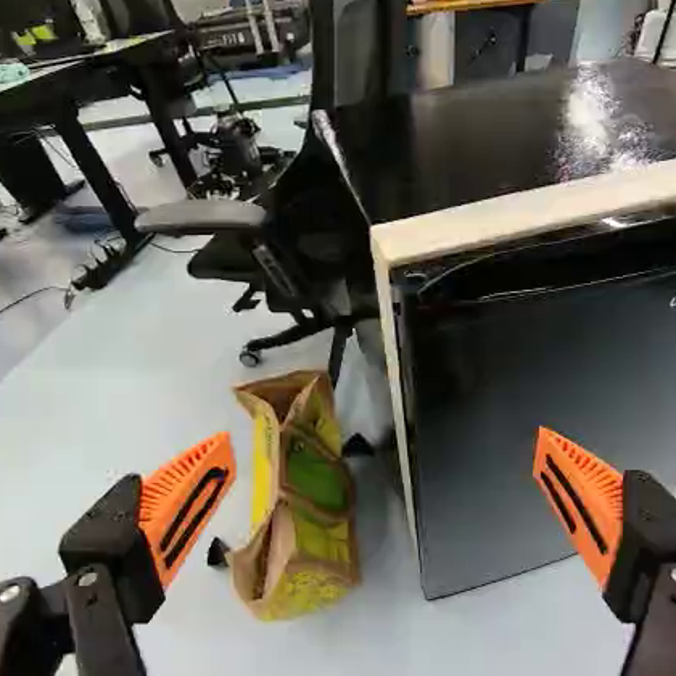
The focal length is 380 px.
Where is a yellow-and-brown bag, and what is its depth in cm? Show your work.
Pixel: (309, 504)
Endpoints: (282, 378), (296, 616)
Apparent size = √((296 − 282)² + (616 − 378)²) = 238 px
Actual size ≈ 46.3 cm
Distance = focal length × actual size ÷ apparent size = 380 × 46.3 ÷ 238 = 73.9 cm
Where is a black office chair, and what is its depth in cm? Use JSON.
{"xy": [309, 237], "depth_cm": 73.6}
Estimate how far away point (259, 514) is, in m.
0.79
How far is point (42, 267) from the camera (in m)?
1.92
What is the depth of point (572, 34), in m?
2.46
